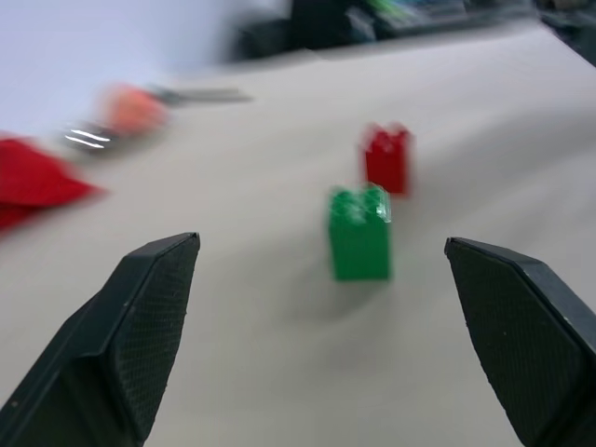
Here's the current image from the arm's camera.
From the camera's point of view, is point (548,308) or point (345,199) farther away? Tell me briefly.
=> point (345,199)
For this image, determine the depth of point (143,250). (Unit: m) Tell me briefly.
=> 0.080 m from the camera.
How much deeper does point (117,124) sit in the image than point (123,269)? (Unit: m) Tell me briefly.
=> Depth difference is 0.413 m.
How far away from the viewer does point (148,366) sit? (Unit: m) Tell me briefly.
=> 0.068 m.
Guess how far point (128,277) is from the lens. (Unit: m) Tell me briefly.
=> Roughly 0.069 m from the viewpoint.
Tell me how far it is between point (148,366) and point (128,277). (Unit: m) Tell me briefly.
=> I'd say 0.017 m.
